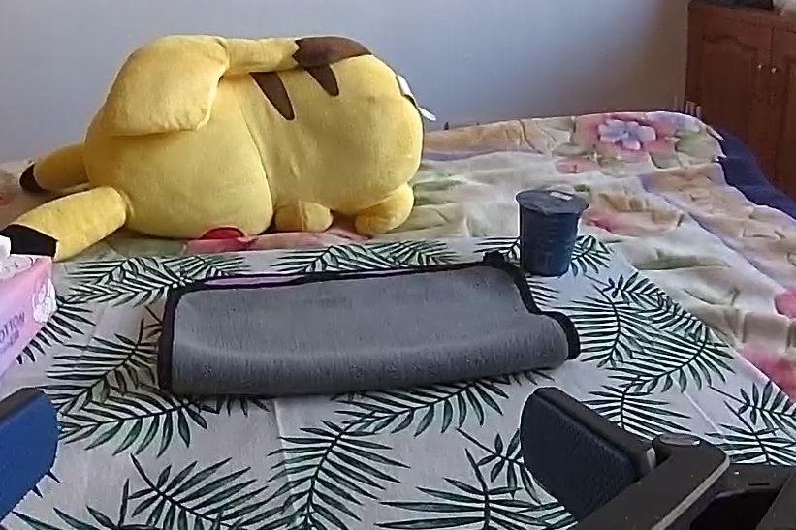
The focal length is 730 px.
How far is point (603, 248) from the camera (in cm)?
69.6
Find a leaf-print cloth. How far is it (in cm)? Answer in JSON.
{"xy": [288, 468], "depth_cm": 39.7}
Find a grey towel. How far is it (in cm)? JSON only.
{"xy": [361, 339], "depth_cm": 51.9}
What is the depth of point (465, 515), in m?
0.35
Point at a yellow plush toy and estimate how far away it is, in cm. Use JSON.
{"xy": [259, 163], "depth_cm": 78.4}
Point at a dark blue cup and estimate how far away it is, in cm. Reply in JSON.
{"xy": [550, 231], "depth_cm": 62.5}
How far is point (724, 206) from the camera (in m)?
0.85
